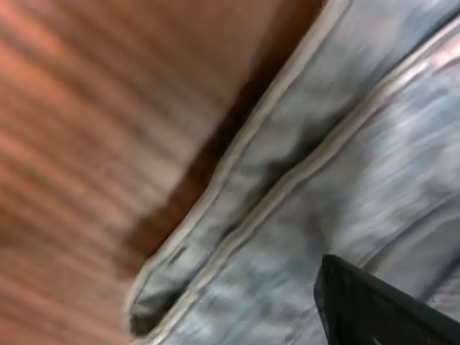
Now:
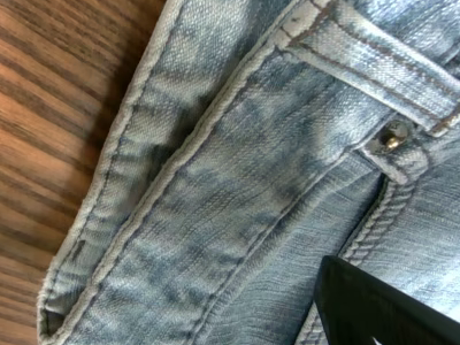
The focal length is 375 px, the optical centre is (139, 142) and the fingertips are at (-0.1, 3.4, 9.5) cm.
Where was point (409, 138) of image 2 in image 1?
out of view
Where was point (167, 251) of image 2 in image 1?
[268, 263]
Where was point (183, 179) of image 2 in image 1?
[302, 193]
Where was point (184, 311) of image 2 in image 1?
[277, 324]
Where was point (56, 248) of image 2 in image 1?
[153, 250]
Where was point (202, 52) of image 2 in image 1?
[346, 69]
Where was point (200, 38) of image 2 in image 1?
[347, 55]
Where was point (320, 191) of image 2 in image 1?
[438, 216]
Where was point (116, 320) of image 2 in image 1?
[212, 326]
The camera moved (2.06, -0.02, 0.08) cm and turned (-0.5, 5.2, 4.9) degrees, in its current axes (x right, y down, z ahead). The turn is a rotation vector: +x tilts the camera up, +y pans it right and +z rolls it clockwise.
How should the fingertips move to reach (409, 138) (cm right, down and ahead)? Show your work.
In image 1: out of view, so can't triangulate
Depth by eye ≈ 9.9 cm
Right of the camera = (x − centre x) × depth / focal length = (409 − 139) × 9.9 / 375 = 7.1 cm
Down from the camera = (y − centre y) × depth / focal length = (138 − 142) × 9.9 / 375 = -0.1 cm
Offset = (right, down, depth) − fingertips = (7.1, -0.1, 9.9) − (-0.1, 3.4, 9.5) = (7.2, -3.5, 0.4) cm
Would the fingertips close on that exact spot? no
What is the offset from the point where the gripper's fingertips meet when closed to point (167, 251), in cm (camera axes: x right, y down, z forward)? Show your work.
In image 1: (268, 263)
Lens distortion: small
Corrected for the turn = (268, 263) rotated by (0.5, -5.2, -4.9) degrees = (240, 246)
Parallax in x = 240 − 167 = 73 px
Pixels from centre = 240 − 139 = 101 px
Depth = (focal length × move right − pixels from centre × move ahead) / parallax = (375 × 2.06 − 101 × 0.08) / 73 = (772.5 − 8.08) / 73 = 764.42 / 73 = 10.5 cm
Right of the camera = (x − centre x) × depth / focal length = (167 − 139) × 10.5 / 375 = 0.8 cm
Down from the camera = (y − centre y) × depth / focal length = (251 − 142) × 10.5 / 375 = 3.1 cm
Offset = (right, down, depth) − fingertips = (0.8, 3.1, 10.5) − (-0.1, 3.4, 9.5) = (0.9, -0.3, 1.0) cm
Would the fingertips close on that exact spot? maybe
